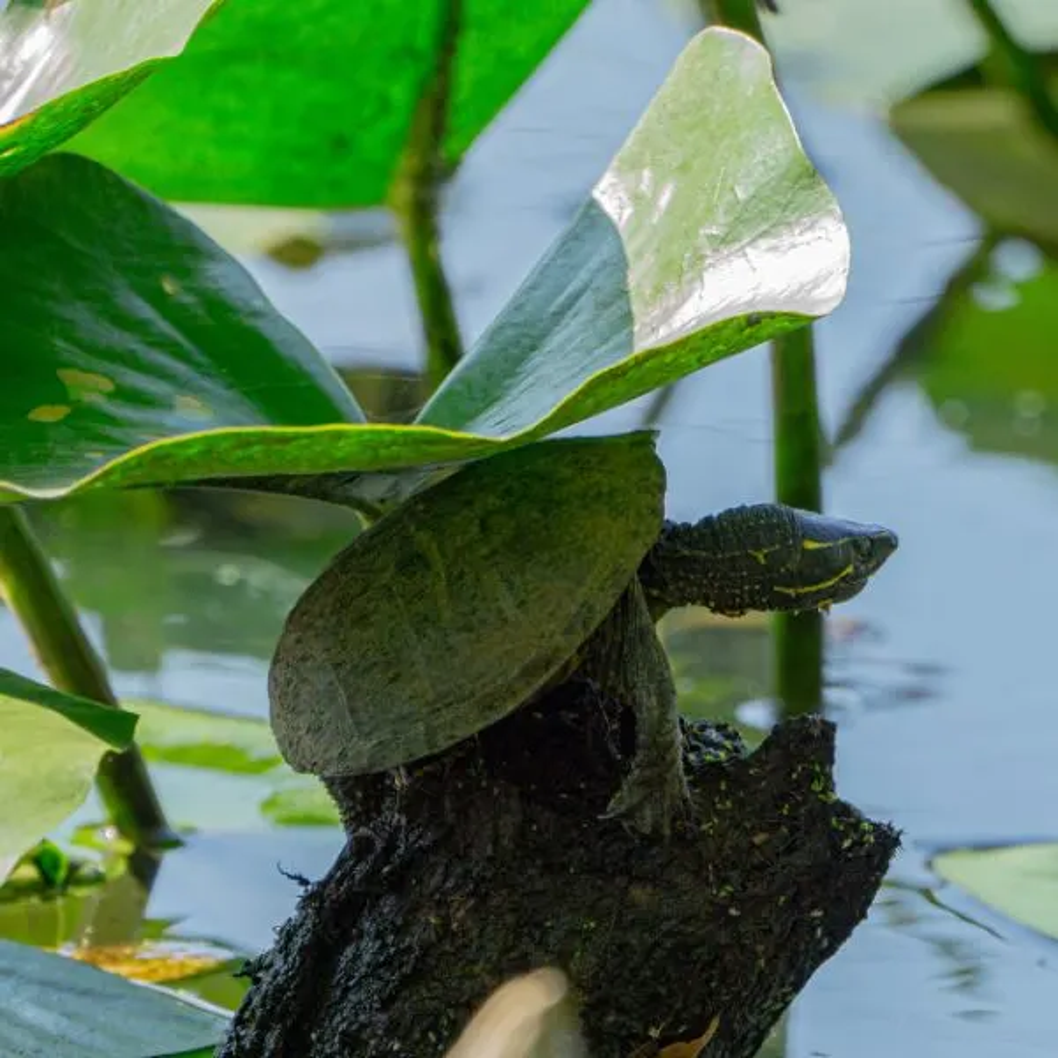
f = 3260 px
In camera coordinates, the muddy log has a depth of 32 inches.
